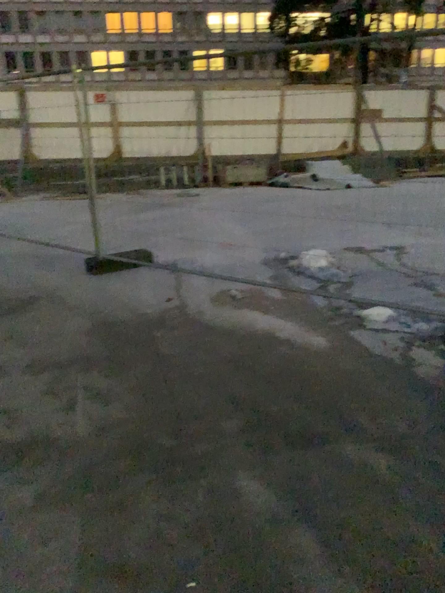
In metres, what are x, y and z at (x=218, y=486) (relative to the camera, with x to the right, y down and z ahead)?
(-0.02, 0.84, 2.09)

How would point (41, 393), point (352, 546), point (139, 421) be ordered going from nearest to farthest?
point (352, 546) → point (139, 421) → point (41, 393)

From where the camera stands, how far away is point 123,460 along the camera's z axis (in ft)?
7.40

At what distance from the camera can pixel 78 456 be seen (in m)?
2.29

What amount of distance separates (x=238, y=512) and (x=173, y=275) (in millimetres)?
3072

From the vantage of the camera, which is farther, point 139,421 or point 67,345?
point 67,345

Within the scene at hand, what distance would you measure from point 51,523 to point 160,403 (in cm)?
90

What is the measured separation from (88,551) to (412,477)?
136 cm

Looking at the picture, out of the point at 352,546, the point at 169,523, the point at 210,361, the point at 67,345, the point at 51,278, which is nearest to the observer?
the point at 352,546

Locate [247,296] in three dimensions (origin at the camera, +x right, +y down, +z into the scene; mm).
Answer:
(230, 57, 4254)

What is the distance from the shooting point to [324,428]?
2.47 m

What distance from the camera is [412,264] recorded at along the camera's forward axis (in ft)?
15.8

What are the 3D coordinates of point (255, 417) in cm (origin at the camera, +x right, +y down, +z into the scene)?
(18, 67, 257)

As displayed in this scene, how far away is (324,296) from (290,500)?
233cm

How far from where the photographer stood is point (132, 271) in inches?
194

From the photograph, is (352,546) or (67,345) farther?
(67,345)

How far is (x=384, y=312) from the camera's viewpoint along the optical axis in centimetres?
378

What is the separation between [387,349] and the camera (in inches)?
128

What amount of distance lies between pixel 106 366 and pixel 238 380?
86 centimetres

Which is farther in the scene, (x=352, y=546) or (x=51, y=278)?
(x=51, y=278)

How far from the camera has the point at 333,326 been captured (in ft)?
11.9

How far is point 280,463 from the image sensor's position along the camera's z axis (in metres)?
2.23

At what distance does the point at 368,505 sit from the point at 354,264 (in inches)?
126
